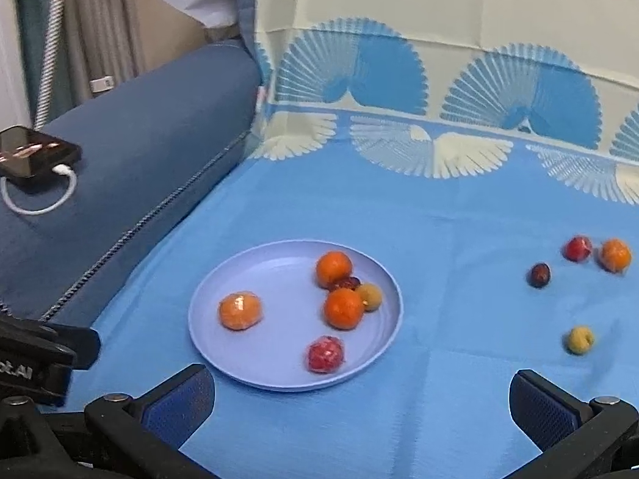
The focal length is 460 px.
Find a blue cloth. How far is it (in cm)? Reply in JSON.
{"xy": [458, 435], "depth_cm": 32.5}
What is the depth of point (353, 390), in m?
0.36
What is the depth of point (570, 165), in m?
0.67
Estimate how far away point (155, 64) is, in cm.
102.9
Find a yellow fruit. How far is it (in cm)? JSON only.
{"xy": [580, 340], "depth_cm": 37.8}
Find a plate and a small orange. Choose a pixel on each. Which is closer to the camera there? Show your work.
Plate: at (220, 343), depth ≈ 39.5 cm
Small orange: at (615, 255), depth ≈ 46.6 cm
Depths: 39.5 < 46.6
Closer: plate
